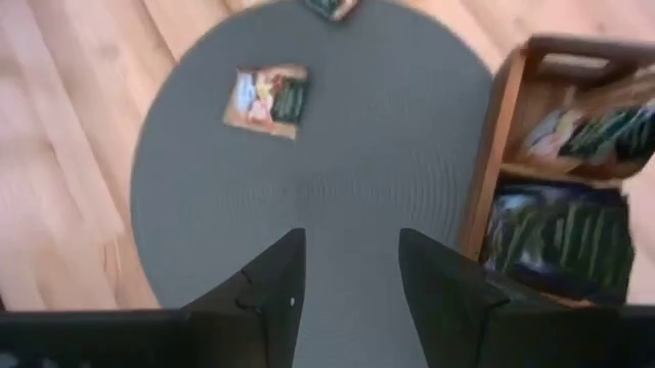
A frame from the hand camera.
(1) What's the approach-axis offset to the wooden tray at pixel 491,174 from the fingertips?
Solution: 4.4 in more.
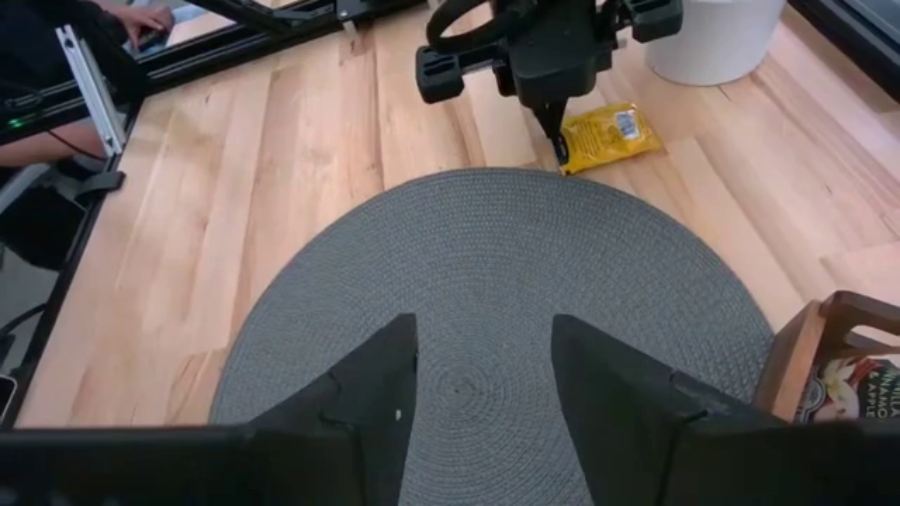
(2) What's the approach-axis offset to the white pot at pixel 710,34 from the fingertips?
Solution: 10.8 in more.
